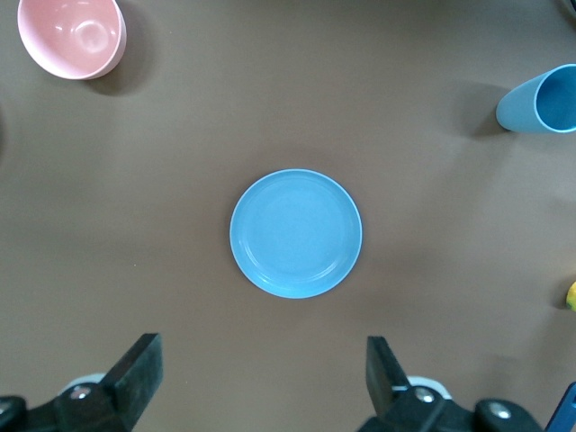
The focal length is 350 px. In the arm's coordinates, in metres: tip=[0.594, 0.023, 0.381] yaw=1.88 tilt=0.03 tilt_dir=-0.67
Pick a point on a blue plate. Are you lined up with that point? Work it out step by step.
Blue plate: at (297, 224)
Spot straight below the gripper: (287, 223)
Error right in the image ≈ 0.016 m
Error up in the image ≈ -0.003 m
Image right, in the arm's axes = (cos(yaw), sin(yaw)) = (cos(1.88), sin(1.88)) = (-0.304, 0.953)
Image up, in the arm's axes = (-sin(yaw), cos(yaw)) = (-0.953, -0.304)
Move = error right * image right + error up * image up = 0.016 * (-0.304, 0.953) + (-0.003) * (-0.953, -0.304) = (-0.002, 0.016) m
Target = tip + move = (0.594, 0.023) + (-0.002, 0.016) = (0.592, 0.039) m
Length of the move = sqrt((-0.002)^2 + 0.016^2) = 0.016 m
Lined up (within 0.02 m)? 0.016 < 0.02, so yes
